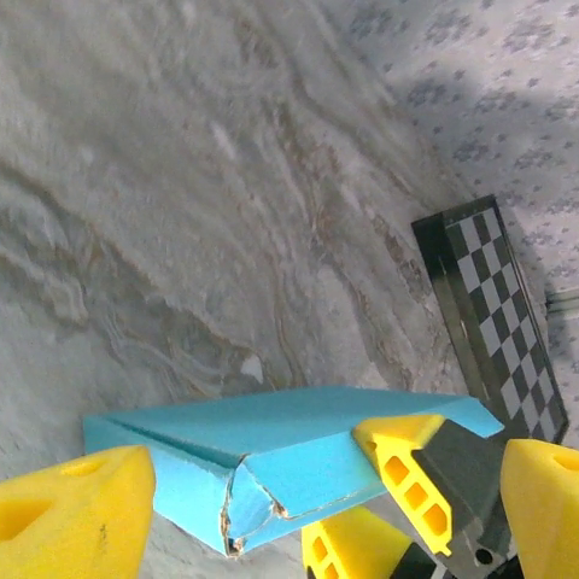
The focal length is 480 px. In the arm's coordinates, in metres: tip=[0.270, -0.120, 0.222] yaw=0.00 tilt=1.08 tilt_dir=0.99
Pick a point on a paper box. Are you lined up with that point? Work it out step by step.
Paper box: at (276, 440)
Going straight down, the gripper lands at: (18, 474)
Gap right in the image ≈ 0.065 m
Gap up in the image ≈ 0.013 m
Image right, in the arm's axes = (cos(yaw), sin(yaw)) = (cos(0.00), sin(0.00)) = (1.000, 0.000)
Image up, in the arm's axes = (-sin(yaw), cos(yaw)) = (0.000, 1.000)
Move = gap right × image right + gap up × image up = 0.065 × (1.000, 0.000) + 0.013 × (0.000, 1.000) = (0.065, 0.013) m
Target = tip + move = (0.270, -0.120) + (0.065, 0.013) = (0.335, -0.107) m
Distance to move = √(0.065² + 0.013²) = 0.066 m
Lined up (within 0.02 m)? 0.066 ≥ 0.02, so no
